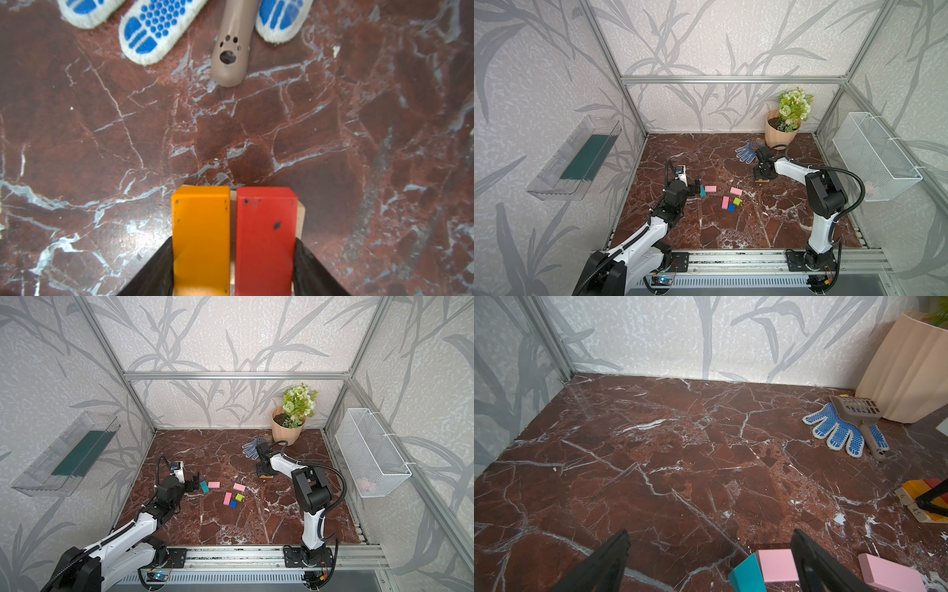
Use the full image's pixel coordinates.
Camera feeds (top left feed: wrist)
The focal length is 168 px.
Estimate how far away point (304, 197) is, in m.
0.11
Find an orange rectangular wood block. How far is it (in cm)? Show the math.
Position in the image: (201, 231)
Opposite edges: (172, 240), (230, 240)
Size in pixels = 230 - 172 = 58 px
Real size: about 2.8 cm
Distance = focal length * real size / size in pixels = 168 * 2.8 / 58 = 8.1 cm
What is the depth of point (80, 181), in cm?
10.9
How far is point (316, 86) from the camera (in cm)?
10.4
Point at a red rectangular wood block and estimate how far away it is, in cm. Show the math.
Position in the image: (265, 231)
Opposite edges: (236, 241), (295, 242)
Size in pixels = sqrt((295 - 236)^2 + (242 - 241)^2) = 59 px
Real size: about 2.9 cm
Distance = focal length * real size / size in pixels = 168 * 2.9 / 59 = 8.3 cm
